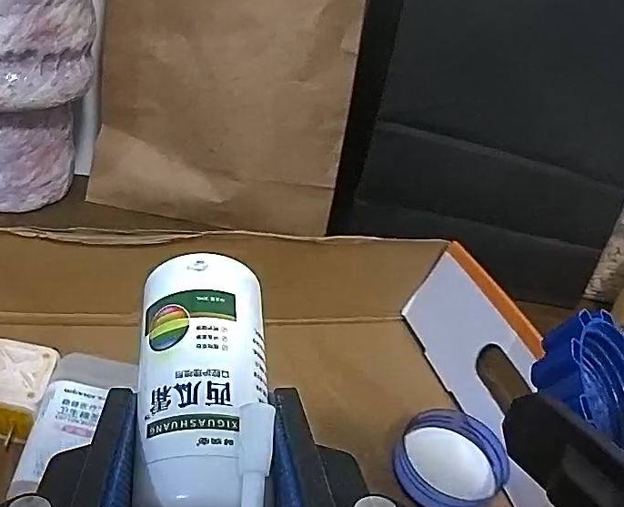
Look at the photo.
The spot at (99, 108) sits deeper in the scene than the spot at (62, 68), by 9 cm.
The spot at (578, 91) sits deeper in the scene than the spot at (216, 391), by 30 cm.
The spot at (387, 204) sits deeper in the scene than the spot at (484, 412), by 11 cm.
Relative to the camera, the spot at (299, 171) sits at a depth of 45 cm.
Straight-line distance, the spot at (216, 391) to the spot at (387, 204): 34 cm.
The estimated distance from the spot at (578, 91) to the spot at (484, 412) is 26 cm.
